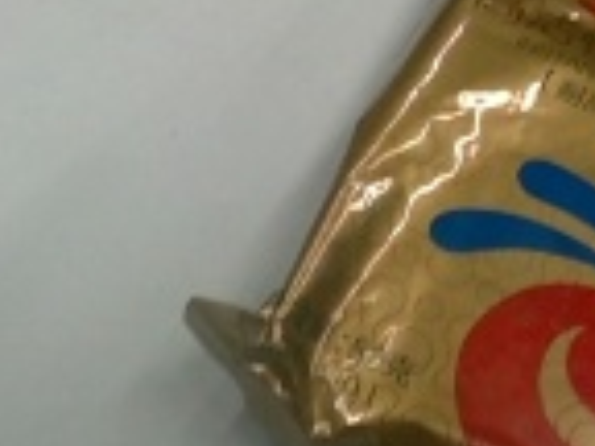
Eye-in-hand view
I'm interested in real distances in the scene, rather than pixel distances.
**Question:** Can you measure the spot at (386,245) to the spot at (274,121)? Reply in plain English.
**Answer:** Straight-line distance, the spot at (386,245) to the spot at (274,121): 5.3 centimeters.

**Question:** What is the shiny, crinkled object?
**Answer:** A foil packet

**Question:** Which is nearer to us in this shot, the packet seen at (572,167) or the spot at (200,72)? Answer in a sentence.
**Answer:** Of the packet seen at (572,167) and the spot at (200,72), the lower depth value goes to the packet seen at (572,167).

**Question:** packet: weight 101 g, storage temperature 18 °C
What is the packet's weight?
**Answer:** The packet's weight is 101 g.

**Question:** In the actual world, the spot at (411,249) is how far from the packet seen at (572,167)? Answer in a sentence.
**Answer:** The spot at (411,249) and the packet seen at (572,167) sit about 3.4 centimeters from each other.

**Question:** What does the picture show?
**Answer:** A close-up of part of a shiny gold packet with red and blue printed designs, lying on a plain pale grey surface.

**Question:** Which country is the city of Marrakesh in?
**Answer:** Morocco

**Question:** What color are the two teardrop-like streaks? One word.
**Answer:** Blue

